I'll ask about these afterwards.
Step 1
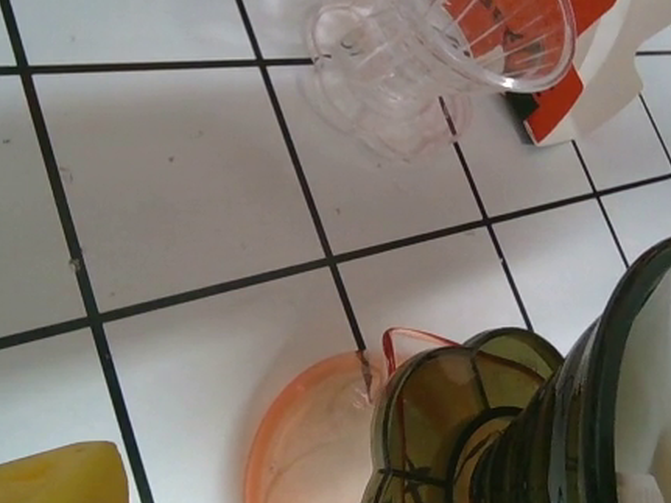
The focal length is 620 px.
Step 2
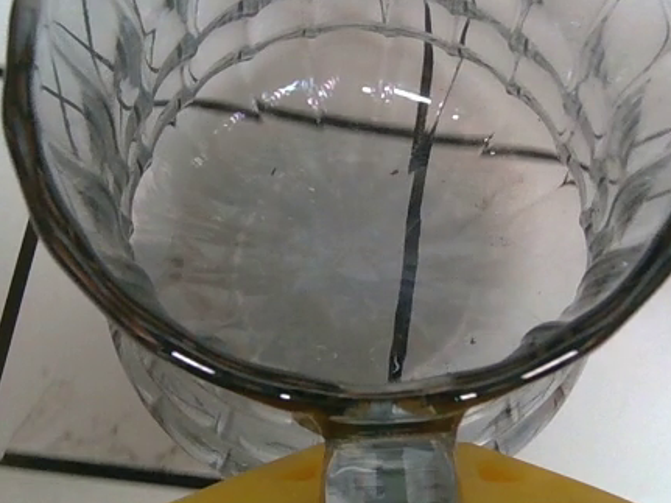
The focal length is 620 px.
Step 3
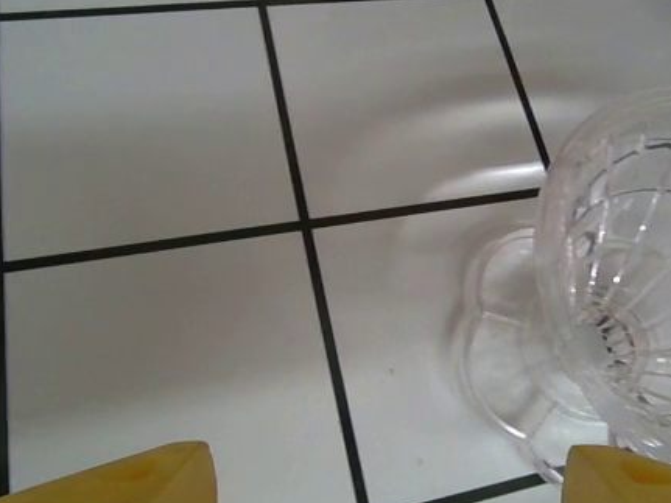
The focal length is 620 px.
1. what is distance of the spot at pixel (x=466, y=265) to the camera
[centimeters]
22.1
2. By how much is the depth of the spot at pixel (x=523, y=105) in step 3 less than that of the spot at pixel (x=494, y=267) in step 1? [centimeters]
6.9
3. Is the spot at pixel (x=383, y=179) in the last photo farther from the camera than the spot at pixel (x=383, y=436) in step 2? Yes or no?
Yes
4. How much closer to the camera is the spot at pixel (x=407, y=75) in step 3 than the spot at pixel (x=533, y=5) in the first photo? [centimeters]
3.8
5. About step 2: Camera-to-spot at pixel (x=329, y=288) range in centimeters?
15.6
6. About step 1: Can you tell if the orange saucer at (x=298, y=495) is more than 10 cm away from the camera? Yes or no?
Yes
